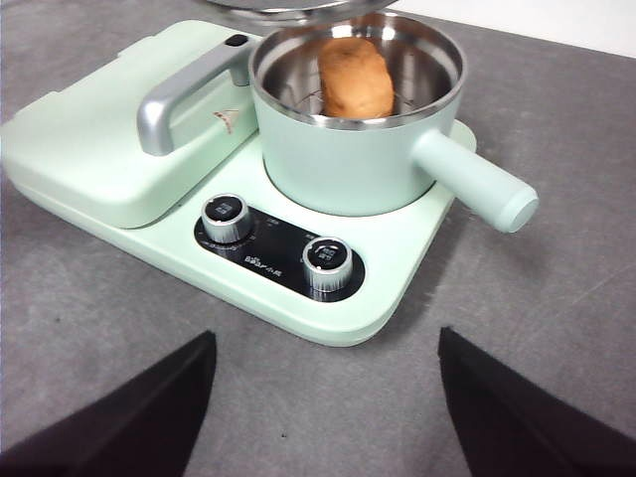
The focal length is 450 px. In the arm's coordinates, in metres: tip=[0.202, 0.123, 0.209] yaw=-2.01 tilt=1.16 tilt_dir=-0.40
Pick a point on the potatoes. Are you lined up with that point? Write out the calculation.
Potatoes: pixel (355, 79)
Spot straight below the gripper: below the image
Offset right in the image ≈ 0.016 m
Offset up in the image ≈ 0.241 m
Image right, in the arm's axes = (cos(yaw), sin(yaw)) = (cos(-2.01), sin(-2.01)) = (-0.425, -0.905)
Image up, in the arm's axes = (-sin(yaw), cos(yaw)) = (0.905, -0.425)
Move = offset right × image right + offset up × image up = 0.016 × (-0.425, -0.905) + 0.241 × (0.905, -0.425) = (0.211, -0.117) m
Target = tip + move = (0.202, 0.123) + (0.211, -0.117) = (0.413, 0.006) m
Length of the move = √(0.211² + (-0.117)²) = 0.241 m
Lined up (within 0.02 m)? 0.241 ≥ 0.02, so no
